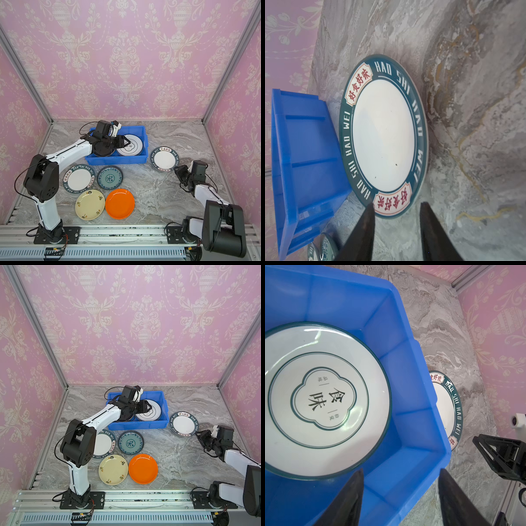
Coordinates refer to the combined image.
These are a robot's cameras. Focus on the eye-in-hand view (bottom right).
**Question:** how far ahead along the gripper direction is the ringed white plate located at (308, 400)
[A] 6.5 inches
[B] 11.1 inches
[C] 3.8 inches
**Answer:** C

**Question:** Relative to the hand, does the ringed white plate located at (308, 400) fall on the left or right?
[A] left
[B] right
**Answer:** A

